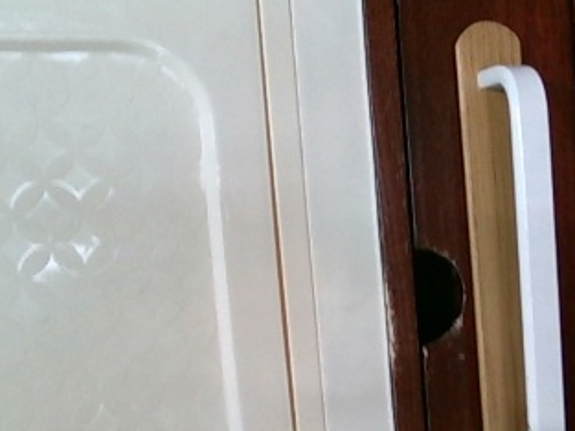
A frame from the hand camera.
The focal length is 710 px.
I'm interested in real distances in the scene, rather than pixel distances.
> Straight-line distance, the point at [107, 116] to the point at [111, 39]? Use a full sentence.
As the crow flies, the point at [107, 116] to the point at [111, 39] is 2.6 centimetres.
> What's the depth of the point at [17, 397] in this frame? Use a full sentence.
Looking through the camera, the point at [17, 397] is about 25.8 centimetres away.
> camera to the point at [338, 41] distance pls
Use a full sentence.
The camera sees the point at [338, 41] at a depth of 27.5 centimetres.
> What distance is the point at [111, 39] from the camera at? Use a full sentence.
The range from the camera to the point at [111, 39] is 26.1 centimetres.
> distance camera the point at [147, 389]
Use a full sentence.
The point at [147, 389] has a depth from the camera of 26.5 centimetres.
> How far does the camera sit from the point at [320, 43]? Use a full sentence.
The camera sees the point at [320, 43] at a depth of 27.4 centimetres.
> If you measured straight from the point at [320, 43] to the point at [17, 397] with a ruler, what would you get? Use a full sentence.
The point at [320, 43] and the point at [17, 397] sit about 16.5 centimetres from each other.
